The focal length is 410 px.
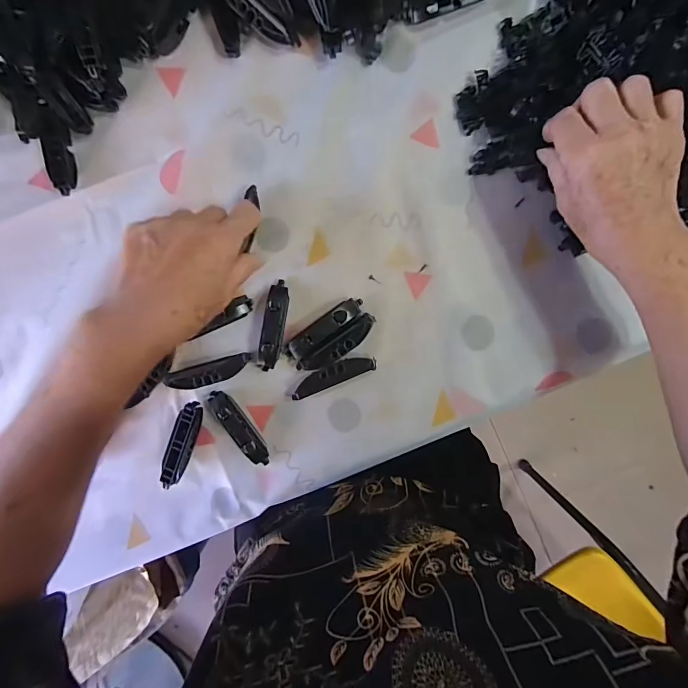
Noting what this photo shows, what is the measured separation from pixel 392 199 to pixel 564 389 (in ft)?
2.600

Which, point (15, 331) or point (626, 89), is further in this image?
point (15, 331)

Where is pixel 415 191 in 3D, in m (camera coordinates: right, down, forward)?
(0.064, -0.137, 0.372)

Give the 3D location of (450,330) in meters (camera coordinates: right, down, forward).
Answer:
(0.098, -0.013, 0.382)

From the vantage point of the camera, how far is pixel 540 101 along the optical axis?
1.157ft

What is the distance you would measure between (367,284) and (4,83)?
1.162 ft

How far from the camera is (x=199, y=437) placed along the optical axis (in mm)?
391

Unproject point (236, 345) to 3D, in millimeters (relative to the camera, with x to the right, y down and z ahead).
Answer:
(-101, 1, 386)

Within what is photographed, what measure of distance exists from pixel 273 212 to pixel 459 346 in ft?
0.681

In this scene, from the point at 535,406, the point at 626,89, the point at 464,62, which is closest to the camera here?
the point at 626,89

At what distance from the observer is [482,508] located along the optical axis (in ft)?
1.458

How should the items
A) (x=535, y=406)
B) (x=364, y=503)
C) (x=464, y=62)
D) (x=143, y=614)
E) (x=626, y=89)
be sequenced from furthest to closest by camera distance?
(x=535, y=406) → (x=143, y=614) → (x=364, y=503) → (x=464, y=62) → (x=626, y=89)

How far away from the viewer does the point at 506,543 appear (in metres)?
0.436

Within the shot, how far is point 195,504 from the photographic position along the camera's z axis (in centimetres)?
39.6

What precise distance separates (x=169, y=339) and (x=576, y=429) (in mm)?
967

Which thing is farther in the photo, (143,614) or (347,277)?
(143,614)

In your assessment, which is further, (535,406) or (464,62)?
(535,406)

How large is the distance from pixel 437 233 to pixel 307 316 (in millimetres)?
142

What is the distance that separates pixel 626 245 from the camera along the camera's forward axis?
29.8 cm

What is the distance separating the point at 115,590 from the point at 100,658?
0.101 meters

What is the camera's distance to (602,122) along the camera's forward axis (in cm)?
29.6

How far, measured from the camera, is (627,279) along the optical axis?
0.306 m

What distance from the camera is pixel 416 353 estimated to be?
38.2 centimetres
